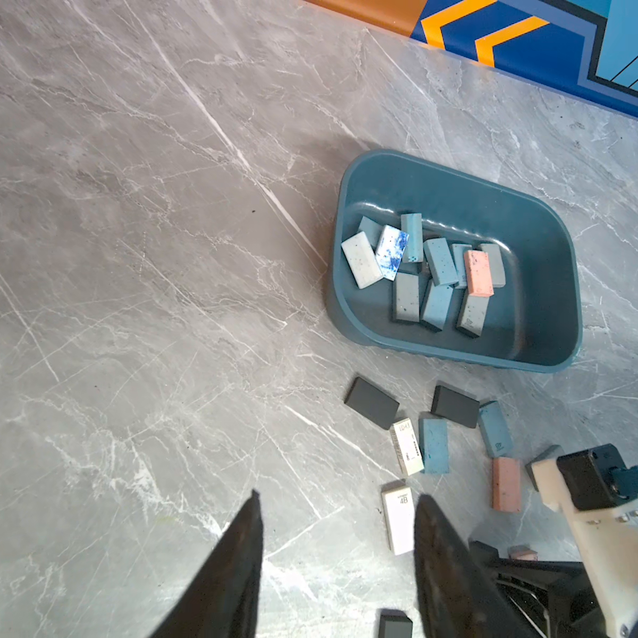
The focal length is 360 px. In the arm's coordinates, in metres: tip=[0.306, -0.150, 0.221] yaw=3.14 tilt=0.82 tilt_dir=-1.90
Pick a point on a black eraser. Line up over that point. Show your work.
Black eraser: pixel (369, 400)
Going straight down, the gripper lands at: (257, 459)
Offset right in the image ≈ 0.091 m
Offset up in the image ≈ 0.044 m
Image right, in the arm's axes = (cos(yaw), sin(yaw)) = (cos(3.14), sin(3.14)) = (-1.000, 0.002)
Image up, in the arm's axes = (-sin(yaw), cos(yaw)) = (-0.002, -1.000)
Move = offset right × image right + offset up × image up = 0.091 × (-1.000, 0.002) + 0.044 × (-0.002, -1.000) = (-0.091, -0.044) m
New position = tip + move = (0.306, -0.150) + (-0.091, -0.044) = (0.215, -0.194) m
Distance to move = √((-0.091)² + (-0.044)²) = 0.101 m
Lined up before the move (within 0.02 m)? 0.101 ≥ 0.02, so no
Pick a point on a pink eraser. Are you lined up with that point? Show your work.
Pink eraser: pixel (475, 258)
Going straight down, the gripper lands at: (257, 459)
Offset right in the image ≈ 0.205 m
Offset up in the image ≈ 0.178 m
Image right, in the arm's axes = (cos(yaw), sin(yaw)) = (cos(3.14), sin(3.14)) = (-1.000, 0.002)
Image up, in the arm's axes = (-sin(yaw), cos(yaw)) = (-0.002, -1.000)
Move = offset right × image right + offset up × image up = 0.205 × (-1.000, 0.002) + 0.178 × (-0.002, -1.000) = (-0.205, -0.178) m
New position = tip + move = (0.306, -0.150) + (-0.205, -0.178) = (0.101, -0.328) m
Distance to move = √((-0.205)² + (-0.178)²) = 0.271 m
Lined up (within 0.02 m)? 0.271 ≥ 0.02, so no
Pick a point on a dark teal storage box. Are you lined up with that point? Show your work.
Dark teal storage box: pixel (475, 211)
Going straight down, the gripper lands at: (257, 459)
Offset right in the image ≈ 0.203 m
Offset up in the image ≈ 0.222 m
Image right, in the arm's axes = (cos(yaw), sin(yaw)) = (cos(3.14), sin(3.14)) = (-1.000, 0.002)
Image up, in the arm's axes = (-sin(yaw), cos(yaw)) = (-0.002, -1.000)
Move = offset right × image right + offset up × image up = 0.203 × (-1.000, 0.002) + 0.222 × (-0.002, -1.000) = (-0.203, -0.222) m
New position = tip + move = (0.306, -0.150) + (-0.203, -0.222) = (0.103, -0.372) m
Distance to move = √((-0.203)² + (-0.222)²) = 0.301 m
Lined up (within 0.02 m)? 0.301 ≥ 0.02, so no
